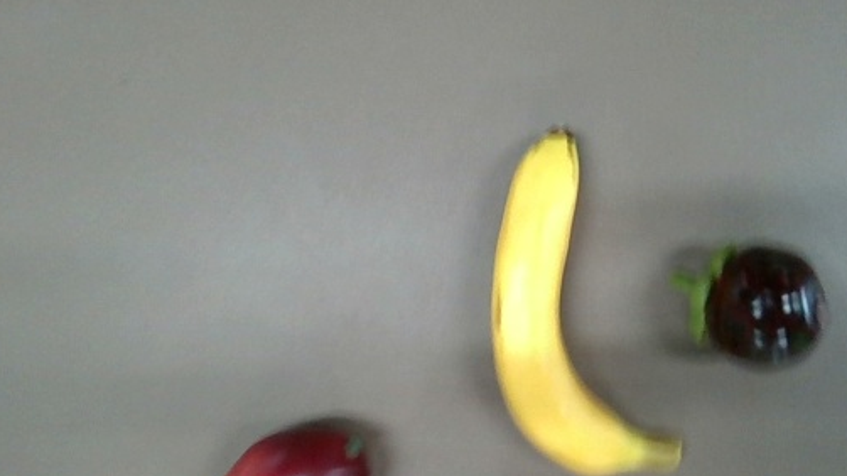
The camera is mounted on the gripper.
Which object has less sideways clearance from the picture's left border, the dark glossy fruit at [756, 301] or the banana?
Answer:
The banana.
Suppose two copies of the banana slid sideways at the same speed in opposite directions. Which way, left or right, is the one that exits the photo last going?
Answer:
Left.
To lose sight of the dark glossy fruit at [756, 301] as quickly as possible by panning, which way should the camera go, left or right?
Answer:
Left.
